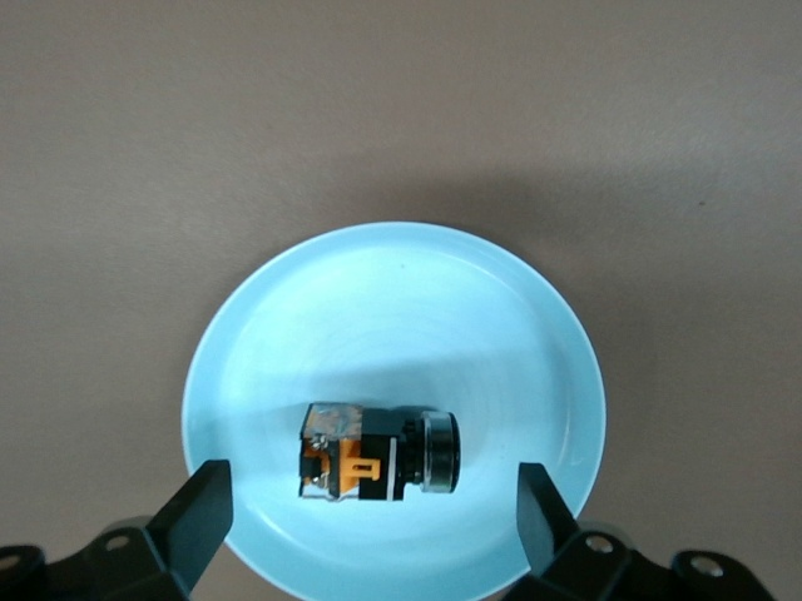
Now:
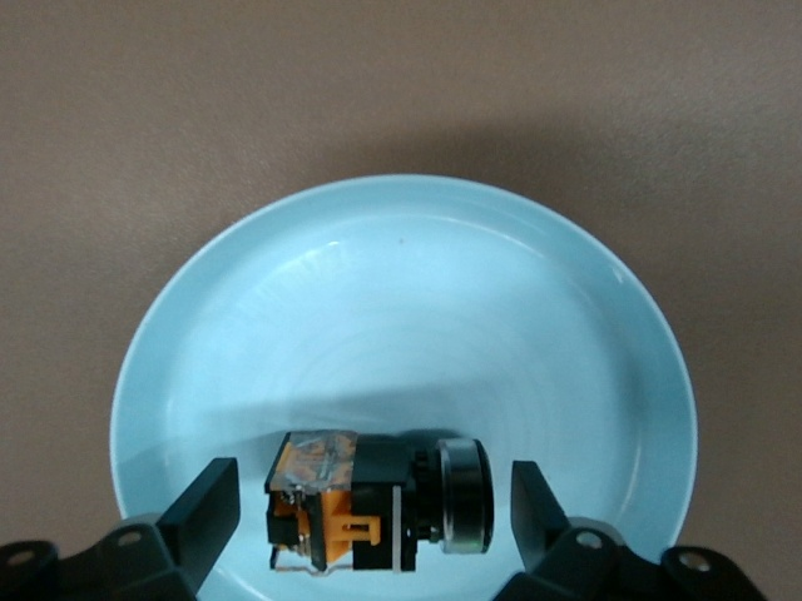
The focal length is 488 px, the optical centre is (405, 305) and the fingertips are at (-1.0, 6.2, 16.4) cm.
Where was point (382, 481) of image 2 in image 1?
[383, 434]
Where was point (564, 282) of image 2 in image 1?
[517, 301]
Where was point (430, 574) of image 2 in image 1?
[413, 504]
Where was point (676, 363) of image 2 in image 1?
[591, 364]
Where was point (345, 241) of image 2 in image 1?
[363, 264]
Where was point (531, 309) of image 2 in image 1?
[493, 320]
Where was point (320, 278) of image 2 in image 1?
[342, 290]
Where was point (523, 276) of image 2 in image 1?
[487, 295]
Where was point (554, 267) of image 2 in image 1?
[510, 290]
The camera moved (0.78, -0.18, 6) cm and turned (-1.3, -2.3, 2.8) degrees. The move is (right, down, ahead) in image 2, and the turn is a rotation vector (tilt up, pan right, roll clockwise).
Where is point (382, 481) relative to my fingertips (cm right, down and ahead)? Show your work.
Match in image 1: (383, 434)
Lens distortion: small
With the camera's turn undone = (383, 434) rotated by (1.3, 2.3, -2.8) degrees = (409, 423)
Disparity in y = 423 - 481 = -58 px
Pixels from centre = 423 - 305 = 118 px
Depth = (focal length * move down - pixels from centre * move ahead) / disparity = (488 * (-0.18) - 118 * 6) / (-58) = (-87.84 - 708) / (-58) = -795.84 / (-58) = 13.7 cm
Right of the camera = (x - centre x) * depth / focal length = (382 - 405) * 13.7 / 488 = -0.6 cm
Down from the camera = (y - centre y) * depth / focal length = (481 - 305) * 13.7 / 488 = 4.9 cm
Offset = (right, down, depth) - fingertips = (-0.6, 4.9, 13.7) - (-1.0, 6.2, 16.4) = (0.4, -1.3, -2.7) cm
Between the fingers? maybe
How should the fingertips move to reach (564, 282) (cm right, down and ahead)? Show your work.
Match in image 1: (517, 301)
Lens distortion: small
With the camera's turn undone = (517, 301) rotated by (1.3, 2.3, -2.8) degrees = (537, 284)
Disparity in x = 537 - 564 = -27 px
Pixels from centre = 537 - 405 = 132 px
Depth = (focal length * move right - pixels from centre * move ahead) / disparity = (488 * 0.78 - 132 * 6) / (-27) = (380.64 - 792) / (-27) = -411.36 / (-27) = 15.2 cm
Right of the camera = (x - centre x) * depth / focal length = (564 - 405) * 15.2 / 488 = 5.0 cm
Down from the camera = (y - centre y) * depth / focal length = (282 - 305) * 15.2 / 488 = -0.7 cm
Offset = (right, down, depth) - fingertips = (5.0, -0.7, 15.2) - (-1.0, 6.2, 16.4) = (6.0, -6.9, -1.2) cm
Between the fingers? no
